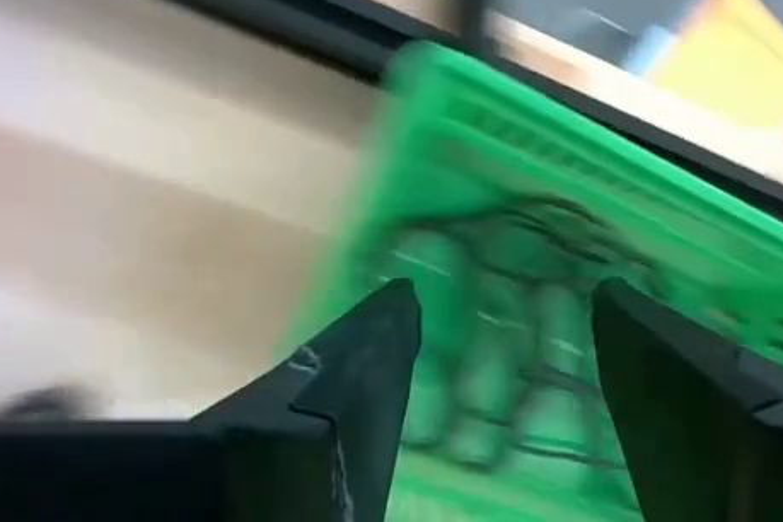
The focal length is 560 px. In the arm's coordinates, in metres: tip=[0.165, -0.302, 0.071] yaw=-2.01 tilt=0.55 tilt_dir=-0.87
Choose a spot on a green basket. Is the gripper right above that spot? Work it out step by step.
Green basket: pixel (556, 314)
Going straight down, the gripper lands at: (434, 296)
Offset right in the picture ≈ 0.043 m
Offset up in the picture ≈ -0.006 m
Picture right, in the arm's axes = (cos(yaw), sin(yaw)) = (cos(-2.01), sin(-2.01)) = (-0.425, -0.905)
Picture up, in the arm's axes = (-sin(yaw), cos(yaw)) = (0.905, -0.425)
Move = offset right × picture right + offset up × picture up = 0.043 × (-0.425, -0.905) + (-0.006) × (0.905, -0.425) = (-0.024, -0.036) m
Goal = tip + move = (0.165, -0.302) + (-0.024, -0.036) = (0.141, -0.338) m
Length of the move = √((-0.024)² + (-0.036)²) = 0.043 m
Lined up (within 0.02 m)? 0.043 ≥ 0.02, so no
